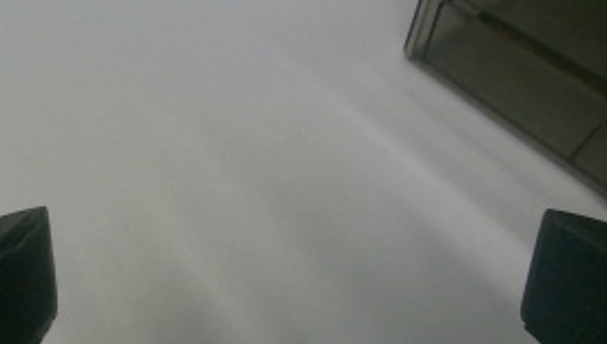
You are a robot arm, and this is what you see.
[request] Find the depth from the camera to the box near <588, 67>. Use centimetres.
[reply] 17.3
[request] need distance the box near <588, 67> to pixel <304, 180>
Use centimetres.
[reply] 10.0
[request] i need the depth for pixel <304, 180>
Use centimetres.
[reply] 18.8
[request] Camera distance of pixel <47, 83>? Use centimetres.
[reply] 21.3
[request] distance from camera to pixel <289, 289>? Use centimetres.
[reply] 16.1
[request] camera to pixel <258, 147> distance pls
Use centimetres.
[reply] 19.7
